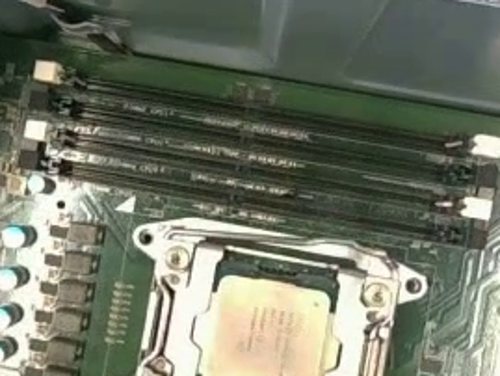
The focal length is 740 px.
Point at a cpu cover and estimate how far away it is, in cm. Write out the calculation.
Location: (170, 334)
Edge pixels: (145, 318), (385, 359)
Span in the image = √((385 − 145)² + (359 − 318)²) = 243 px
Physical span ≈ 8.3 cm
Distance = focal length × physical span / span in the image = 740 × 8.3 / 243 = 25.3 cm
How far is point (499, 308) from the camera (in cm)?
25.3
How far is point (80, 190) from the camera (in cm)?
26.1
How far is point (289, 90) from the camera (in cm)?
25.9
